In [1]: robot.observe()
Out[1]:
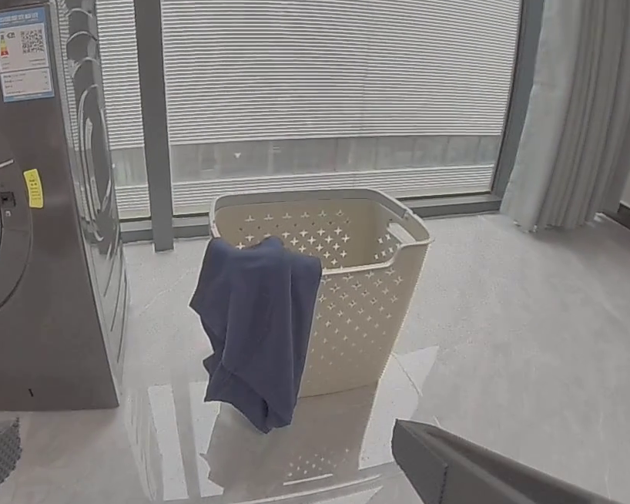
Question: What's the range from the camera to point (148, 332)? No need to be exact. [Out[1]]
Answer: ~90 cm

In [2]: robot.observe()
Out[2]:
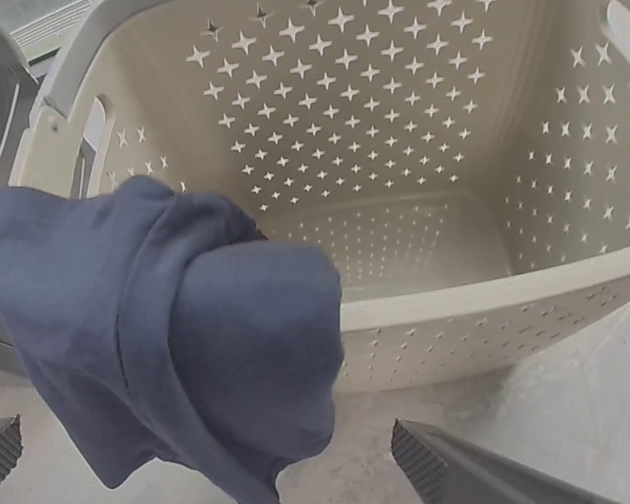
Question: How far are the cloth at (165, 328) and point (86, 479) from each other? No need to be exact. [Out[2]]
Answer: ~46 cm

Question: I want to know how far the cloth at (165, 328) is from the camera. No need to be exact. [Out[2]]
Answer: ~11 cm

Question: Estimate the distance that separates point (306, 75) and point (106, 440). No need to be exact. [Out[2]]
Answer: ~32 cm

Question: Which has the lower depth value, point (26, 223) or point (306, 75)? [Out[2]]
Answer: point (26, 223)

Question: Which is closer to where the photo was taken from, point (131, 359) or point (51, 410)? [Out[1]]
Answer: point (51, 410)

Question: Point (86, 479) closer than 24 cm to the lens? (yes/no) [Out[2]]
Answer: no

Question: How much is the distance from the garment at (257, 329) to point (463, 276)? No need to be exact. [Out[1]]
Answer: ~89 cm

